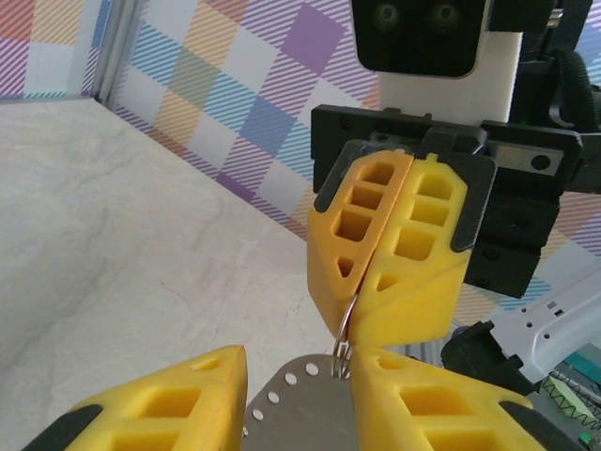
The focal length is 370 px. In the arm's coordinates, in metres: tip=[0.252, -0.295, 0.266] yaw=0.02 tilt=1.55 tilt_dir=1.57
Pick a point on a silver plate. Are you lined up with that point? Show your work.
Silver plate: at (312, 418)
Where the gripper would land if it went straight down: (257, 420)
Error right in the image ~ 0.015 m
Error up in the image ~ 0.001 m
Image right, in the arm's axes = (cos(yaw), sin(yaw)) = (cos(0.02), sin(0.02)) = (1.000, 0.020)
Image up, in the arm's axes = (-sin(yaw), cos(yaw)) = (-0.020, 1.000)
Move = error right * image right + error up * image up = 0.015 * (1.000, 0.020) + 0.001 * (-0.020, 1.000) = (0.015, 0.001) m
Goal = tip + move = (0.252, -0.295) + (0.015, 0.001) = (0.267, -0.294) m
Distance to move = sqrt(0.015**2 + 0.001**2) = 0.015 m
Lined up (within 0.02 m)? 0.015 < 0.02, so yes
